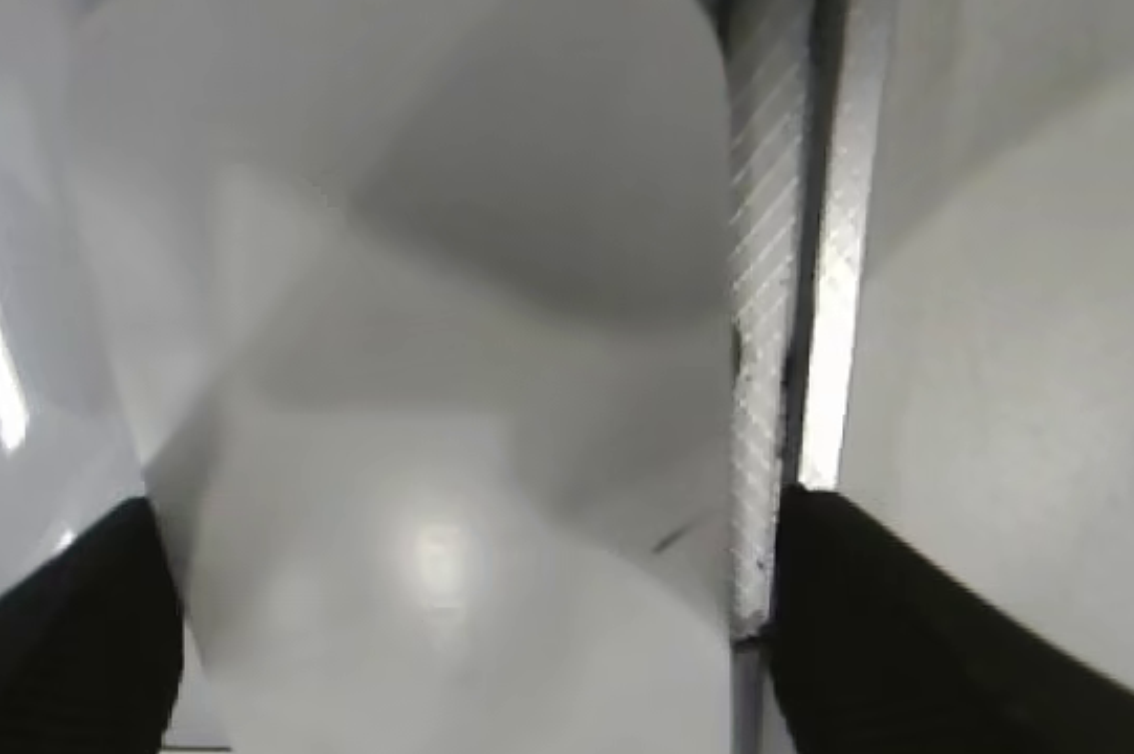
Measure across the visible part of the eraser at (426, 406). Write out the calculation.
Actual size ≈ 6.2 cm
Edge pixels: (143, 406), (730, 406)
Size in pixels = 730 − 143 = 587 px
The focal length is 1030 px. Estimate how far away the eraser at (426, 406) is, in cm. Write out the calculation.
Distance from the camera = focal length × actual size ÷ size in pixels = 1030 × 6.2 ÷ 587 = 10.9 cm
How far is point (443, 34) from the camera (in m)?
0.093
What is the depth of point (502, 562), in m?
0.115
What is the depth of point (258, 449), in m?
0.111
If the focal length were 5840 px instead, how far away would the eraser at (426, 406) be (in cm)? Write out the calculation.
Distance from the camera = focal length × actual size ÷ size in pixels = 5840 × 6.2 ÷ 587 = 61.7 cm
